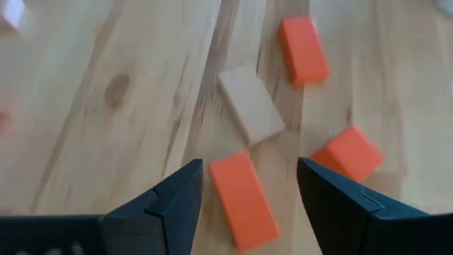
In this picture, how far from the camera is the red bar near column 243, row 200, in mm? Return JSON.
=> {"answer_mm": 153}
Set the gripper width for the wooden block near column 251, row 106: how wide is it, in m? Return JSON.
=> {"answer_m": 0.033}
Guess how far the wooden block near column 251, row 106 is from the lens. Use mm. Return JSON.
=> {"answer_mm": 177}
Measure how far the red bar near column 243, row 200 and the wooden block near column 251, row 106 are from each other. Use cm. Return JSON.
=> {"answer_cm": 6.9}
